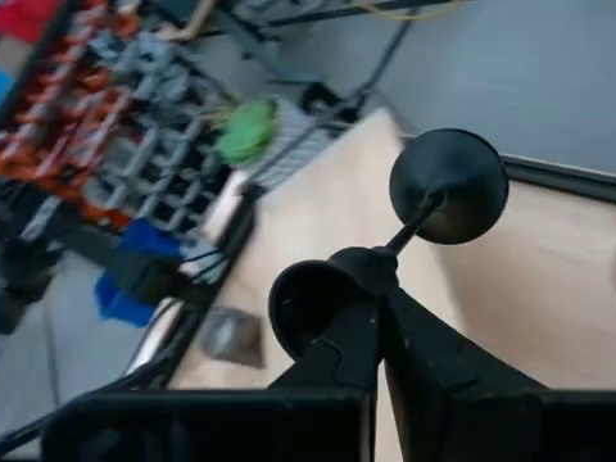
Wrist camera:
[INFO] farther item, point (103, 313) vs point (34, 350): point (34, 350)
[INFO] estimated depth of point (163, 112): 2.3 m
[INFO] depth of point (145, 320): 2.4 m
